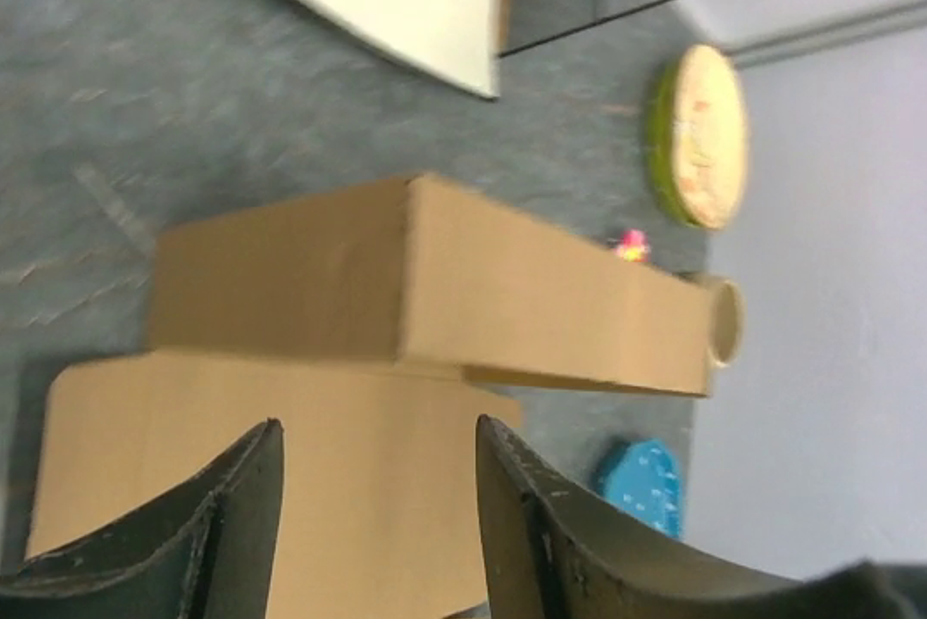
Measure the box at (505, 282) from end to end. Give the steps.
True size ~ 30.4 cm
Endpoints: (158, 245), (710, 305)
Size in the image = sqrt((710 - 158)**2 + (305 - 245)**2) = 555 px
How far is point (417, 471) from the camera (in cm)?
48.3
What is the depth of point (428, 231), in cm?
22.1
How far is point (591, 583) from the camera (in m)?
0.064
